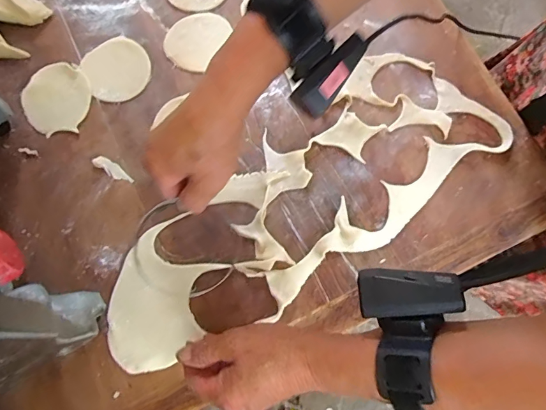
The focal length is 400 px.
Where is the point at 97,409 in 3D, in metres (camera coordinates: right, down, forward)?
(-0.171, 0.199, 0.386)

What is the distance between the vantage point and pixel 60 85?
1.536 ft

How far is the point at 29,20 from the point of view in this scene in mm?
492

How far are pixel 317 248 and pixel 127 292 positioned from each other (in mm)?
205

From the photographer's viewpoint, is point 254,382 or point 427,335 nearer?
point 427,335

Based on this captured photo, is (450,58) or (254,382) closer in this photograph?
(254,382)

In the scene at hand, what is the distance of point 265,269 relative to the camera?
0.417 m

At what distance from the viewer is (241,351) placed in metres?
0.306

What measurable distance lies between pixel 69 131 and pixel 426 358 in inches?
16.92

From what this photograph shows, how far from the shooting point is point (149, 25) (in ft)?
1.628

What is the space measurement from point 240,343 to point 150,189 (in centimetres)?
20.8

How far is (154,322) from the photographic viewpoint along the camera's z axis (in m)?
0.404

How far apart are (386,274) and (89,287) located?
0.986 feet

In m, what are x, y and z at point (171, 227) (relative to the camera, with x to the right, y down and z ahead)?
(-0.110, 0.024, 0.430)

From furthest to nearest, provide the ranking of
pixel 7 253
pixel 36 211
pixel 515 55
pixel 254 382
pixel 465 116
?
pixel 515 55 > pixel 465 116 > pixel 36 211 > pixel 254 382 > pixel 7 253

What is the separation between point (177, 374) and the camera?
39.5 centimetres

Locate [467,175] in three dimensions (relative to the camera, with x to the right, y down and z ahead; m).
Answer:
(0.226, -0.034, 0.461)

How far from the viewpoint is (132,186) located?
0.440 metres

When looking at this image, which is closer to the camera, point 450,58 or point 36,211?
point 36,211

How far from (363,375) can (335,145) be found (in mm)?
262

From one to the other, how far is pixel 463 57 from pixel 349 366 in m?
0.419

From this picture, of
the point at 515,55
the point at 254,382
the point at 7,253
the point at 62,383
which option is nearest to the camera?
the point at 7,253

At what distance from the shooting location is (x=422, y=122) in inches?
18.55
